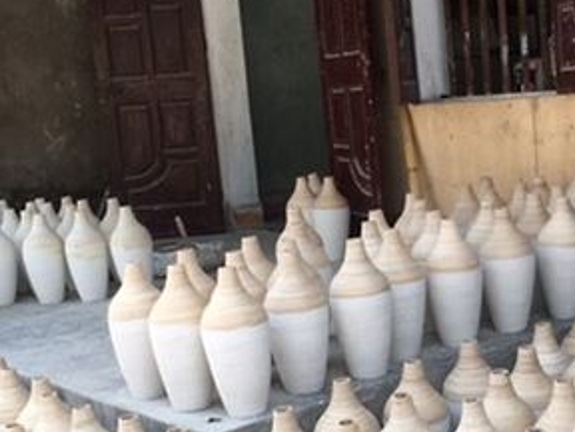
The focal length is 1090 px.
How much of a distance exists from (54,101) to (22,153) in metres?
0.36

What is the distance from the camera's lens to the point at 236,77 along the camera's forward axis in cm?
640

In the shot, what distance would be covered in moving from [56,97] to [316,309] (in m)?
4.20

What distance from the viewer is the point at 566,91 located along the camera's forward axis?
3.81m

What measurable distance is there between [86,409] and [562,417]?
1.15 meters

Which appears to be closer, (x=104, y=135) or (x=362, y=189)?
(x=362, y=189)

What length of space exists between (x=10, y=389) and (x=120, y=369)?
31cm

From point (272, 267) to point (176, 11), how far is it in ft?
10.5

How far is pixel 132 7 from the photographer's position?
250 inches

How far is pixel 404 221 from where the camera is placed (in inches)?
150

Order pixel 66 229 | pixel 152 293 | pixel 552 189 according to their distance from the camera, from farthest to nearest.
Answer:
pixel 66 229
pixel 552 189
pixel 152 293

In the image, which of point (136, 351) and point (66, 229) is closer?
point (136, 351)

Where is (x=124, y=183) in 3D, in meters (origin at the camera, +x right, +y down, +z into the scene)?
(-0.93, -0.19, 6.48)

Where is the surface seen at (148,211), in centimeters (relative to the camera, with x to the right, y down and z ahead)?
(-79, -2, 643)

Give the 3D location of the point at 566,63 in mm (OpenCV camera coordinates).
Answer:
(969, -533, 3767)

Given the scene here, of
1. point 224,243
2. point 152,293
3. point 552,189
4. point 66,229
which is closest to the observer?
point 152,293

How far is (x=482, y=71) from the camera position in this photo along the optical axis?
15.5 feet

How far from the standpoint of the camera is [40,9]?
21.7ft

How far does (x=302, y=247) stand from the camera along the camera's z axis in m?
3.44

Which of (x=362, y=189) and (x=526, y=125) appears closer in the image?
(x=526, y=125)

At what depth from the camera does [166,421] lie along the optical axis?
2.90 metres

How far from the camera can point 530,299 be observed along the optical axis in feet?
10.9

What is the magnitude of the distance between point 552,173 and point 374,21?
119cm
